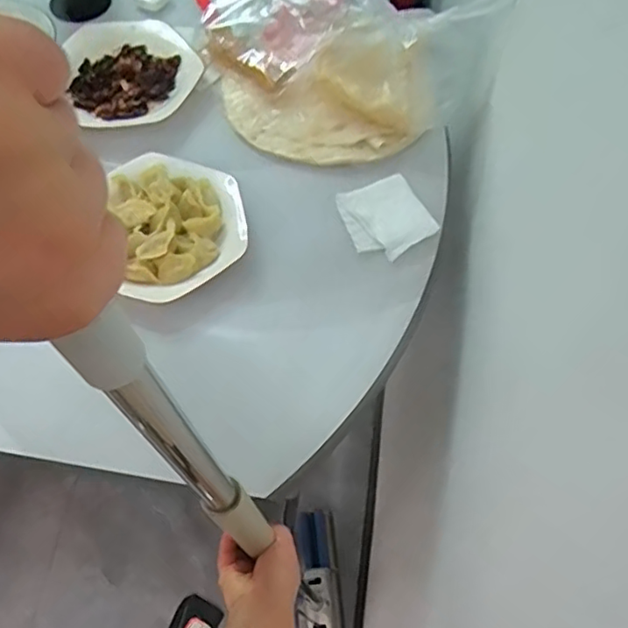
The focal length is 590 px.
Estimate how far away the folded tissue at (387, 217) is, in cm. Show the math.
Endpoints: (349, 191), (394, 261)
Real size ≈ 10.0 cm
Size in the image = √((394 − 349)² + (261 − 191)²) = 83 px
Distance = focal length × real size ÷ size in the image = 590 × 10.0 ÷ 83 = 71.1 cm
